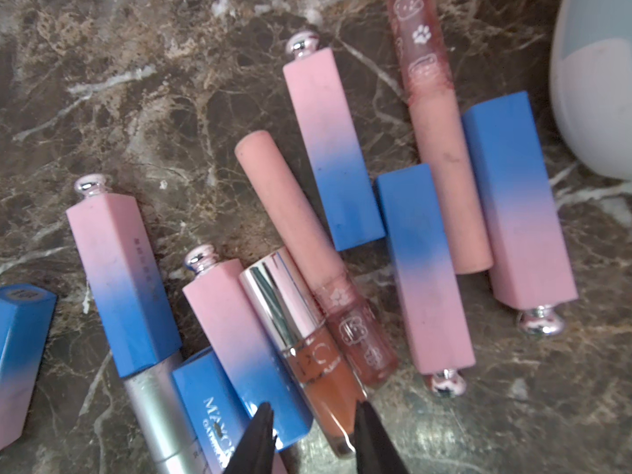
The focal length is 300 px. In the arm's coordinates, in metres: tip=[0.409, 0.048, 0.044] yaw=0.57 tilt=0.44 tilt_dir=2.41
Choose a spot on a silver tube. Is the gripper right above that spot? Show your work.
Silver tube: pixel (178, 458)
Spot straight below the gripper: (319, 368)
Gap right in the picture ≈ -0.054 m
Gap up in the picture ≈ -0.036 m
Picture right, in the arm's axes = (cos(yaw), sin(yaw)) = (cos(0.57), sin(0.57)) = (0.842, 0.540)
Picture up, in the arm's axes = (-sin(yaw), cos(yaw)) = (-0.540, 0.842)
Move = gap right * picture right + gap up * picture up = -0.054 * (0.842, 0.540) + (-0.036) * (-0.540, 0.842) = (-0.026, -0.059) m
Target = tip + move = (0.409, 0.048) + (-0.026, -0.059) = (0.383, -0.011) m
Length of the move = sqrt((-0.026)^2 + (-0.059)^2) = 0.064 m
Lined up (within 0.02 m)? 0.064 >= 0.02, so no
